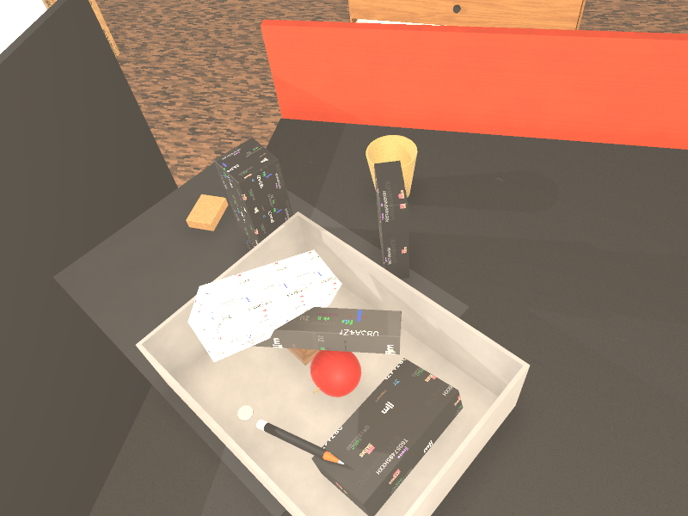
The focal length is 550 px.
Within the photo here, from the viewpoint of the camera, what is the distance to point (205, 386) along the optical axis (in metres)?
0.803

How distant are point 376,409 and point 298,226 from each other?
30.5cm

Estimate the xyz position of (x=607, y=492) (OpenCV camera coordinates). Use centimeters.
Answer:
(32.0, 28.5, 66.5)

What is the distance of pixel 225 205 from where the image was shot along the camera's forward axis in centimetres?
102.3

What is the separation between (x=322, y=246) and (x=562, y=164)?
1.611 feet

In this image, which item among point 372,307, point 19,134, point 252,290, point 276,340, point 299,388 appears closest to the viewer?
point 252,290

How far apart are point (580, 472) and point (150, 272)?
2.382ft

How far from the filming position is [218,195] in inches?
41.37

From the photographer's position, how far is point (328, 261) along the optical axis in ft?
2.838

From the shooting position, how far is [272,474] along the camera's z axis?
715mm

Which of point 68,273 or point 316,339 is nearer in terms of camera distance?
point 316,339

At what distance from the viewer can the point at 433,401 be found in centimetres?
69.4

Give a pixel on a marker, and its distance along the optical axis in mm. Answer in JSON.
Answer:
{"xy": [297, 441], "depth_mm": 697}

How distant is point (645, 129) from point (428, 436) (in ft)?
2.413

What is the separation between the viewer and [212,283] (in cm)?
66.9

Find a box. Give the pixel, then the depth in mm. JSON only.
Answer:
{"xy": [254, 190], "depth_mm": 802}

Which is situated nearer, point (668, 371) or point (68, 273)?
point (668, 371)

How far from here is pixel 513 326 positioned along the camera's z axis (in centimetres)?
81.5

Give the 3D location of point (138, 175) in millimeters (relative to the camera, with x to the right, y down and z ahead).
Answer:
(-489, -197, 1301)
